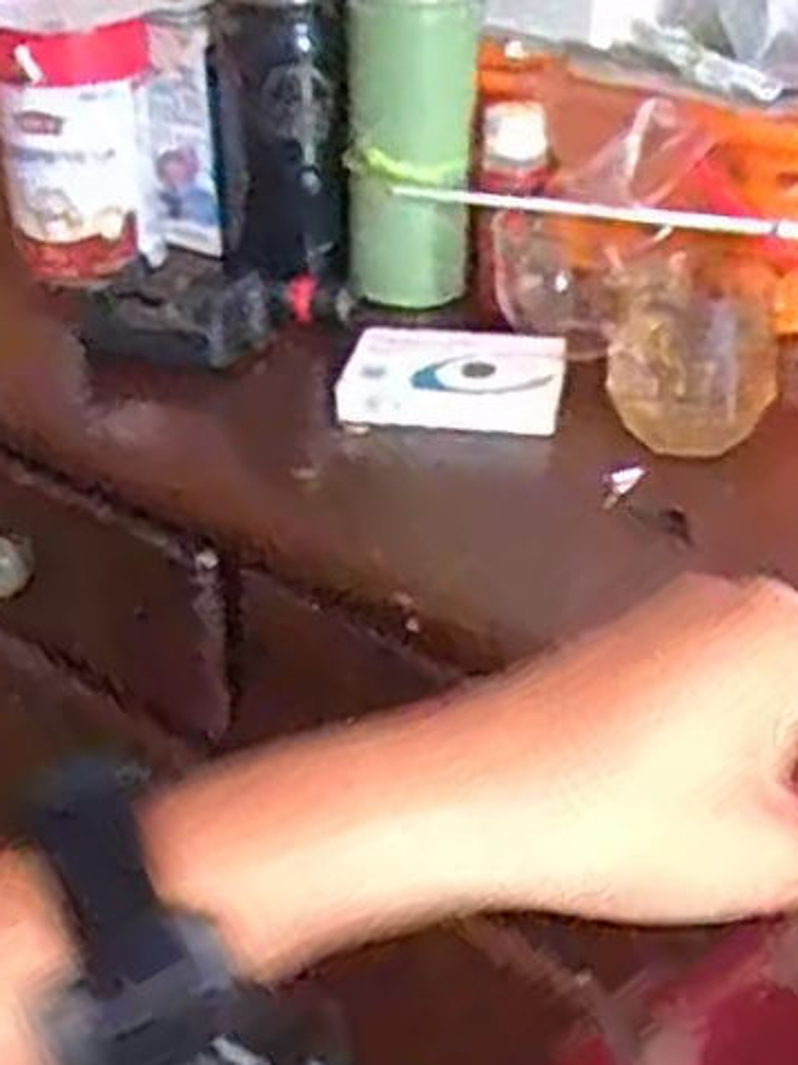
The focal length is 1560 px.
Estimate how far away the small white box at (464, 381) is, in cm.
87.3
